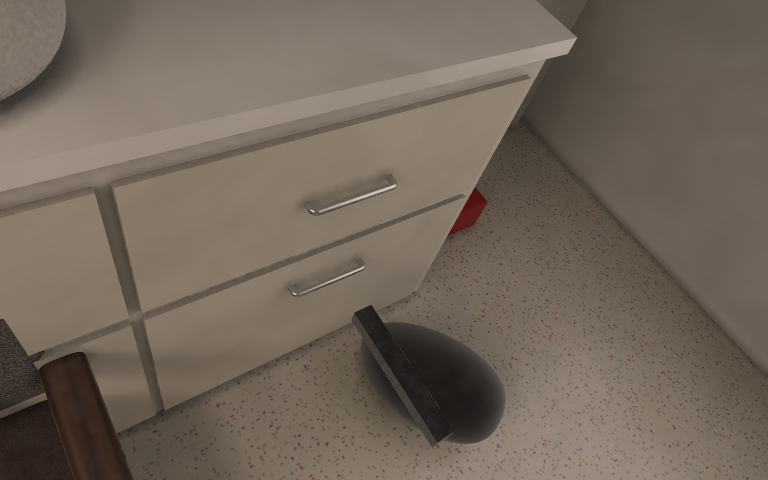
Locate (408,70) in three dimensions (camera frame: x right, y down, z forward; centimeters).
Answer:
(5.2, -35.7, 114.5)

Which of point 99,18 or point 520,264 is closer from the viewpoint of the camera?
point 99,18

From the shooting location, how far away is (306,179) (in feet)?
4.037

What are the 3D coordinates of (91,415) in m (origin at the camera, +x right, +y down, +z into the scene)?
(-0.636, 0.382, 1.184)

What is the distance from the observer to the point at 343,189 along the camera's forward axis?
4.439ft

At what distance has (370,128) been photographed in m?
1.214

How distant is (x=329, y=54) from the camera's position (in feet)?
3.651

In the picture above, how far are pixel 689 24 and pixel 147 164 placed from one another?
2398 millimetres

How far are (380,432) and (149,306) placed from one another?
1057 mm

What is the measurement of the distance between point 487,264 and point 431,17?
150.3 cm

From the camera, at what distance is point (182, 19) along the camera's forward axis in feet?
3.497

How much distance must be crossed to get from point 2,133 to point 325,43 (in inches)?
23.77

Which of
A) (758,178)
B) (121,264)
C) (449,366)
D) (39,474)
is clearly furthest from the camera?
(758,178)

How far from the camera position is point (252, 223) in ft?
4.093

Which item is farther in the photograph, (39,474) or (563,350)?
(563,350)

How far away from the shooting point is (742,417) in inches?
95.62

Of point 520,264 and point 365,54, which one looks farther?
point 520,264

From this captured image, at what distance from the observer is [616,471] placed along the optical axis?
2.135 metres

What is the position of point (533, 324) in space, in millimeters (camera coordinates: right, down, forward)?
(674, 381, 2453)

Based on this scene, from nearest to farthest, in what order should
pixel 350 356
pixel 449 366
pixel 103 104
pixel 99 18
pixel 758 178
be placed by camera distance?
1. pixel 103 104
2. pixel 99 18
3. pixel 449 366
4. pixel 350 356
5. pixel 758 178

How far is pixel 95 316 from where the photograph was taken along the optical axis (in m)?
1.191

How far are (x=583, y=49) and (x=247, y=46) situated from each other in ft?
7.506

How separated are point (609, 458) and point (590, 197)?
1450 millimetres
